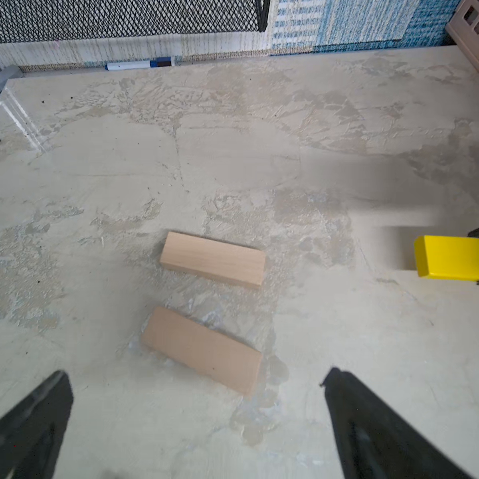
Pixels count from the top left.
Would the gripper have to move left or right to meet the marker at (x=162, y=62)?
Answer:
left
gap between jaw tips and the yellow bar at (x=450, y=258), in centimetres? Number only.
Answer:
21.6
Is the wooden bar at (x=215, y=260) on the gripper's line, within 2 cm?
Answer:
Nope
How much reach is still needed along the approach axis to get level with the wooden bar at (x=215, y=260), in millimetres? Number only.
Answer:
139
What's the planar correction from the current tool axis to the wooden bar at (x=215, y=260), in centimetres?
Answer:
0.7 right / 3.9 down
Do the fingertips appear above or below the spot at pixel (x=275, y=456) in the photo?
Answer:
Above
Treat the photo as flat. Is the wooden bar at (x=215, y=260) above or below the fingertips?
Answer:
Above
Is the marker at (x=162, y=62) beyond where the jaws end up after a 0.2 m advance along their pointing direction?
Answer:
Yep
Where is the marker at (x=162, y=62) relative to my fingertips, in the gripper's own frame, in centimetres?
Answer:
6.7 left / 12.0 up / 40.2 forward
